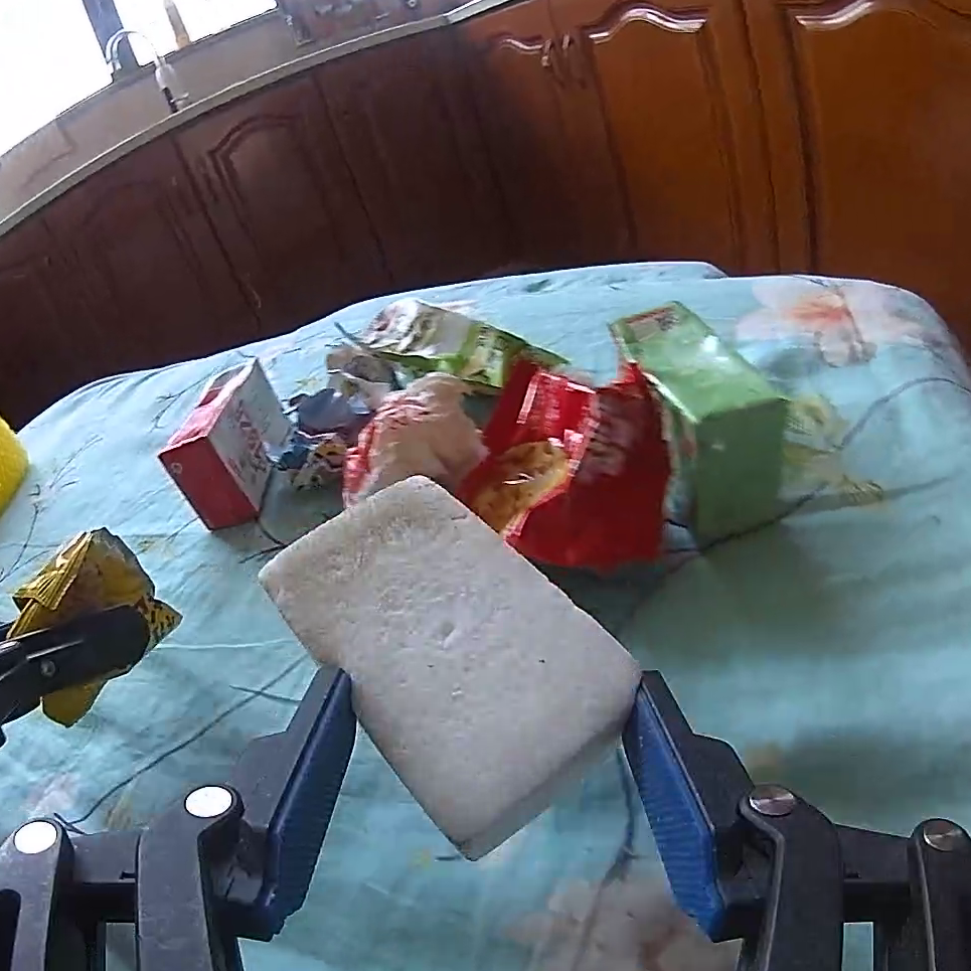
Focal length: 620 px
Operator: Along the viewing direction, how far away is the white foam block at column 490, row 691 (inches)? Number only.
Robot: 4.4
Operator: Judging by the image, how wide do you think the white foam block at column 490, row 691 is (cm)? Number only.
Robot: 4.7
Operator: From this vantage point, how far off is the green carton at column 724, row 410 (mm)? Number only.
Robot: 167
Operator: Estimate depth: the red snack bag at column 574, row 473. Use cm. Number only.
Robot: 17.6
